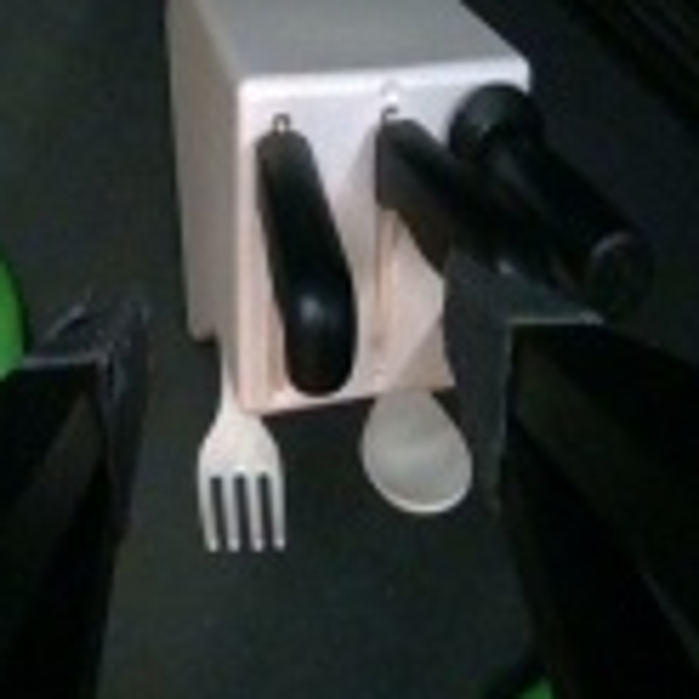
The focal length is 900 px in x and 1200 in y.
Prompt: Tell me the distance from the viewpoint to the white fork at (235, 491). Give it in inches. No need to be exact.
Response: roughly 10 inches

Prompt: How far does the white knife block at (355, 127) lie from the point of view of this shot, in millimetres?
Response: roughly 202 millimetres

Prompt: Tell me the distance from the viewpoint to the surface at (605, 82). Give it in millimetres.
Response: roughly 371 millimetres

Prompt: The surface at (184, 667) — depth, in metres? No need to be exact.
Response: roughly 0.32 metres

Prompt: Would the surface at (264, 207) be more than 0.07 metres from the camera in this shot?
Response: yes

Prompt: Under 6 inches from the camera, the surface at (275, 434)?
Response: no

